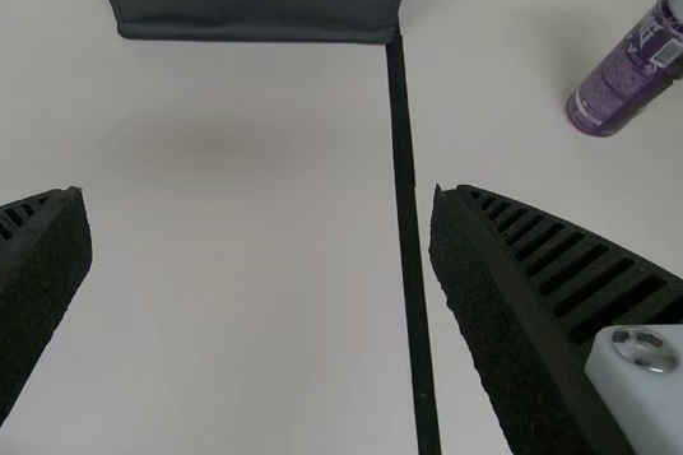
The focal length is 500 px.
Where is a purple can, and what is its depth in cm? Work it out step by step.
Position in the image: (627, 74)
Edges: (622, 38), (670, 83)
Apparent size = sqrt((670 - 622)**2 + (83 - 38)**2) = 66 px
Physical size ~ 5.3 cm
Depth = focal length * physical size / apparent size = 500 * 5.3 / 66 = 40.2 cm
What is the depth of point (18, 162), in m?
0.474
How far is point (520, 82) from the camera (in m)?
0.525
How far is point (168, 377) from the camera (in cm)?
39.6
